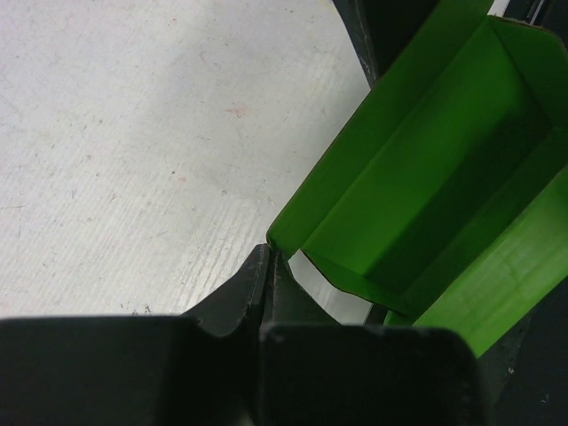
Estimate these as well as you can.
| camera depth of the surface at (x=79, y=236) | 20.7 cm |
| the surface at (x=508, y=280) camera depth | 10.9 cm |
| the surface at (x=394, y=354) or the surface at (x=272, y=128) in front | the surface at (x=394, y=354) |
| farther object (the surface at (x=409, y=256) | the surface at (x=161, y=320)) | the surface at (x=409, y=256) |
